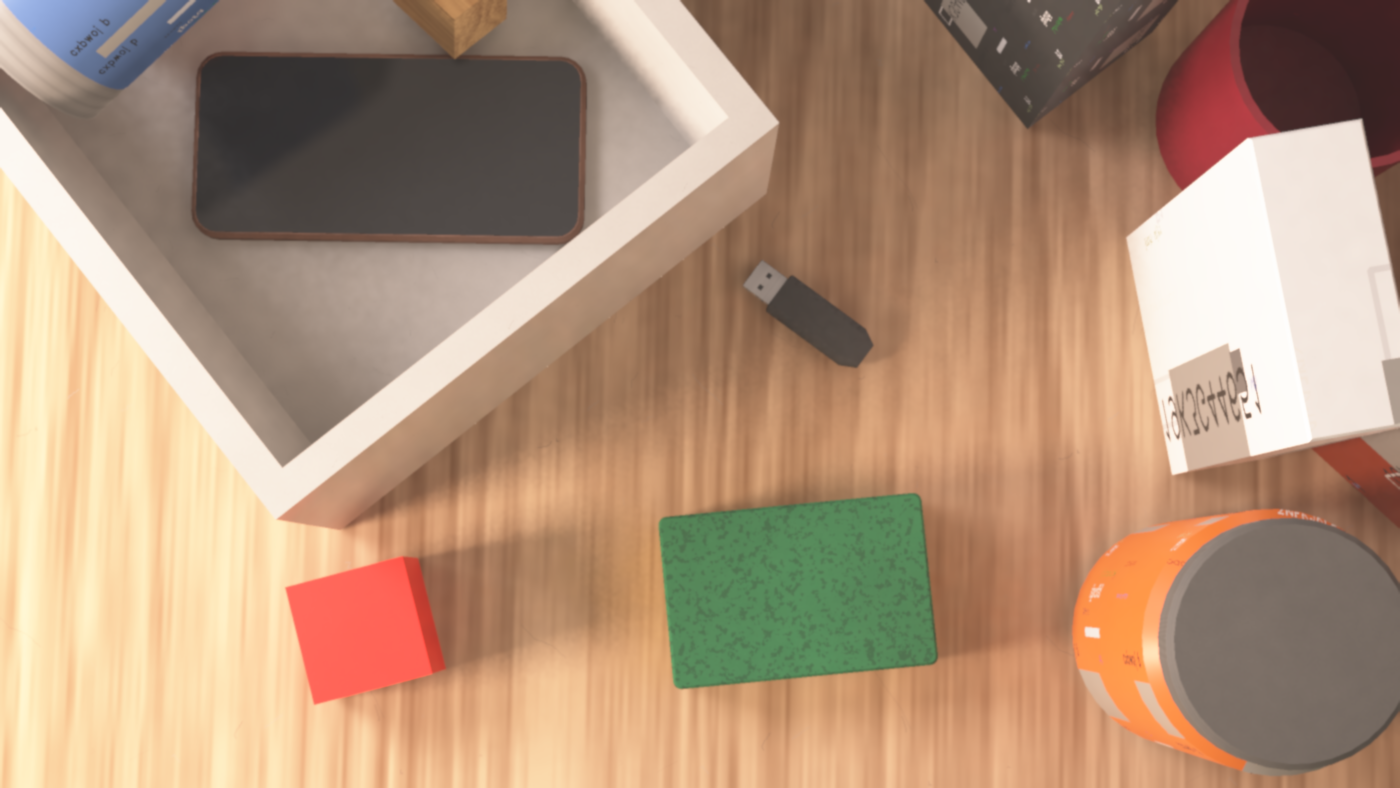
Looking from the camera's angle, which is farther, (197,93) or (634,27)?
(197,93)

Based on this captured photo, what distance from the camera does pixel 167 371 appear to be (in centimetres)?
66.1

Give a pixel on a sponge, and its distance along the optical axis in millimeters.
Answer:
[797,591], 739 millimeters

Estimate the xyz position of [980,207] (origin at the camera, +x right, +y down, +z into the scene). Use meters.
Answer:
(0.104, -0.069, 0.788)

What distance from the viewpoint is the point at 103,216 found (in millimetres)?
706

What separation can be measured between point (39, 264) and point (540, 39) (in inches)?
8.00

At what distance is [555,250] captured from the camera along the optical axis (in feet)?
2.569

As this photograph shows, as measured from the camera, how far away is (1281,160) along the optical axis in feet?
2.007

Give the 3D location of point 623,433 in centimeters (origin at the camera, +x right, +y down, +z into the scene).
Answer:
(-2.8, 1.5, 78.0)

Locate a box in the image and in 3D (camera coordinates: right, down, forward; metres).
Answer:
(1271,302), at (0.166, -0.027, 0.618)

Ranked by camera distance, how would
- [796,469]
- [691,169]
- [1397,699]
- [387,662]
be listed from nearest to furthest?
[1397,699]
[691,169]
[387,662]
[796,469]

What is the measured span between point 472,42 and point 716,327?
13.8cm

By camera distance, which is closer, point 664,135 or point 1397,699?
point 1397,699

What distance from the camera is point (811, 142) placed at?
790mm

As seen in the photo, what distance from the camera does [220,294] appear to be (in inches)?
30.76

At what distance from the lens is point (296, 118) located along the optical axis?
0.779m

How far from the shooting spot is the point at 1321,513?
2.551ft

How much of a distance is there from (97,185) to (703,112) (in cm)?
22.1

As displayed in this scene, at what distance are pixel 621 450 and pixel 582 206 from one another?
3.57 inches
